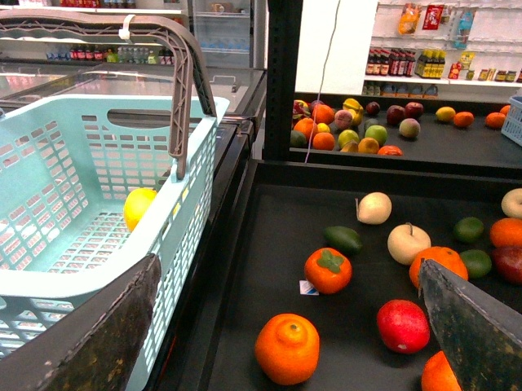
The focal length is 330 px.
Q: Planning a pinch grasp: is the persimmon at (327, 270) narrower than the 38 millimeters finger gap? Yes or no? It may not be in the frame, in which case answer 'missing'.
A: no
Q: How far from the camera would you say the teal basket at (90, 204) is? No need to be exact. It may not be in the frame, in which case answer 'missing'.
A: 541 millimeters
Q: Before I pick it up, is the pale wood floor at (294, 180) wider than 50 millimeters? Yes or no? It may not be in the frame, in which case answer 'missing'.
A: missing
